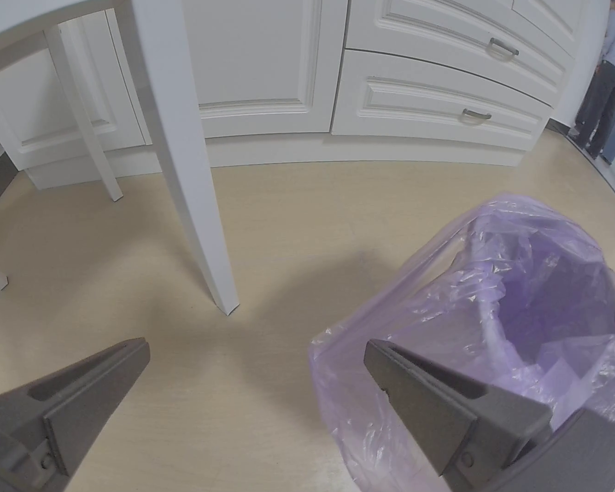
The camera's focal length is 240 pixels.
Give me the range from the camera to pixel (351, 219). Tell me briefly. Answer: 469 mm, roughly.
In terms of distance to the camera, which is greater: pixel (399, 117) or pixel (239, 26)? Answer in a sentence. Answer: Pixel (399, 117) is the farther one.
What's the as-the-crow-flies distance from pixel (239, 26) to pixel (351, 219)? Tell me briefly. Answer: About 398 mm apart.
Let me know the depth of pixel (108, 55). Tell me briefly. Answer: 235 mm.
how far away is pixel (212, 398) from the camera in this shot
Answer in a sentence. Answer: That's 256 mm.
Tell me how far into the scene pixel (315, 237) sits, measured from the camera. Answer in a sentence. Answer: Its depth is about 432 mm.
